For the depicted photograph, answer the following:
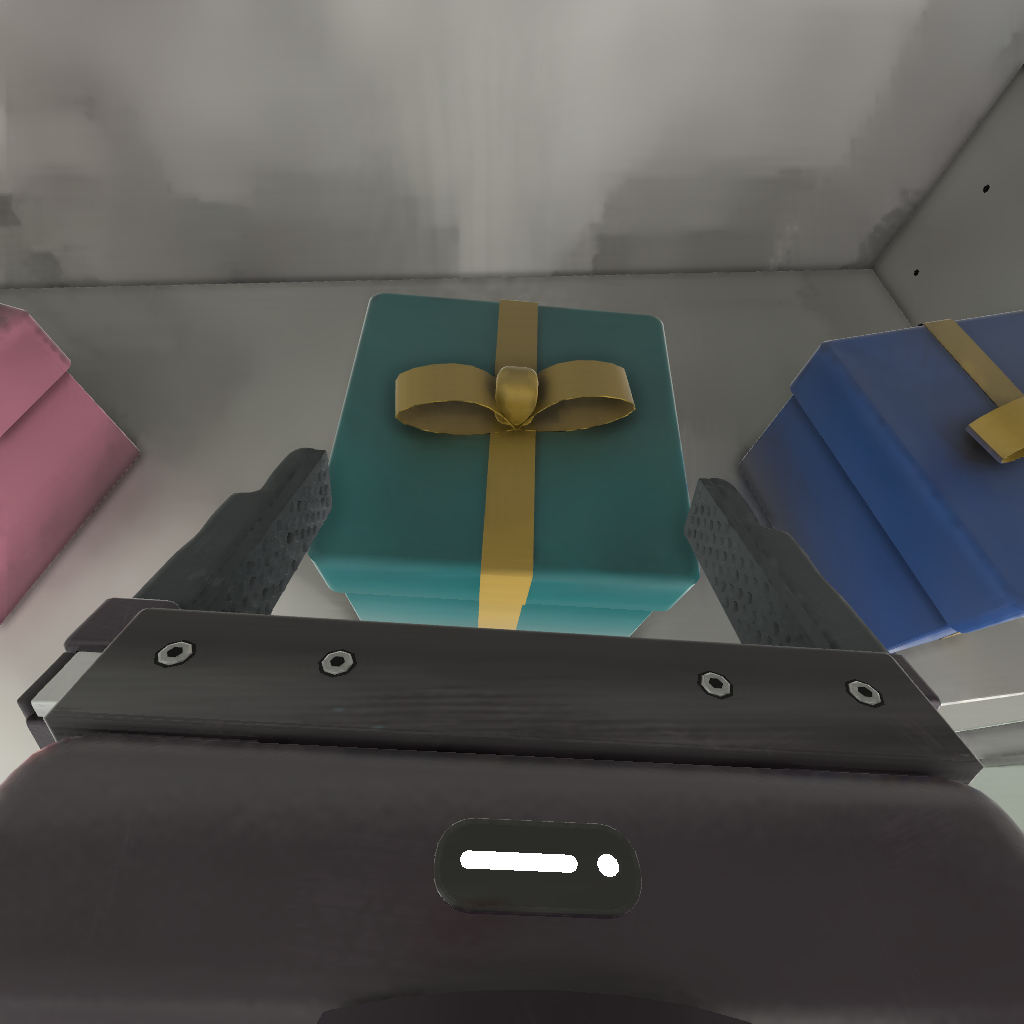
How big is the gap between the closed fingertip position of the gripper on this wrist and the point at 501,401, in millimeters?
51

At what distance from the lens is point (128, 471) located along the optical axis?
0.306 m

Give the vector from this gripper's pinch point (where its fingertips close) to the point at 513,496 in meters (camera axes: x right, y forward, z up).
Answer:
(0.000, 0.034, 0.000)

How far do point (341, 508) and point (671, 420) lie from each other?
13.7 centimetres

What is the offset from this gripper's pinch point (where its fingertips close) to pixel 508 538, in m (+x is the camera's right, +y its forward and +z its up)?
(-0.002, 0.025, -0.016)

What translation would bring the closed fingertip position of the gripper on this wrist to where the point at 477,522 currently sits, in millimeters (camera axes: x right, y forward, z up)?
(-13, 29, -10)

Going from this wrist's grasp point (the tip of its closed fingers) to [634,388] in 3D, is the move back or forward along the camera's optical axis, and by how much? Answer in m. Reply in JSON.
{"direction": "forward", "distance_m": 0.066}

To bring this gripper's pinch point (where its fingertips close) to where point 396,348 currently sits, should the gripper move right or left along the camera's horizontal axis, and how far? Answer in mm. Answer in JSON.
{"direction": "left", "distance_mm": 51}

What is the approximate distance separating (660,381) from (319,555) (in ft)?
0.519

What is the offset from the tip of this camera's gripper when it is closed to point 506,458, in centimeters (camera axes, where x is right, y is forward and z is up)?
(-0.2, 4.2, 1.5)

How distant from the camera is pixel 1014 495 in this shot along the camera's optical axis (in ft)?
0.710

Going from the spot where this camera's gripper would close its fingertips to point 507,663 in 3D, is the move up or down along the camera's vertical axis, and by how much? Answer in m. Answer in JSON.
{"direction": "down", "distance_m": 0.027}

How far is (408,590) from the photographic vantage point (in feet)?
0.661

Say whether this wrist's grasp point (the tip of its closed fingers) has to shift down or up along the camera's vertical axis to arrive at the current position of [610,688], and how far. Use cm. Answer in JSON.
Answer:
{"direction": "down", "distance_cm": 2.9}

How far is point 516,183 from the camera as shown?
353mm

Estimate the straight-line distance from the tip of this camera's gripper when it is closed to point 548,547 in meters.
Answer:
0.034

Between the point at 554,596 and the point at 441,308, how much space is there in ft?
0.469

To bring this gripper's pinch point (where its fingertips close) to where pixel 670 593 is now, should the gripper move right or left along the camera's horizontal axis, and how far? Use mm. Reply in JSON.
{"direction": "right", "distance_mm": 58}

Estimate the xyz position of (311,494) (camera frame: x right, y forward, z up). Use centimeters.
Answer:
(-5.4, 14.3, 0.5)

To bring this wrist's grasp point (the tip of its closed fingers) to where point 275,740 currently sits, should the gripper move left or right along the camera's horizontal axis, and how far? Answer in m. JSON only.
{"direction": "left", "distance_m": 0.027}
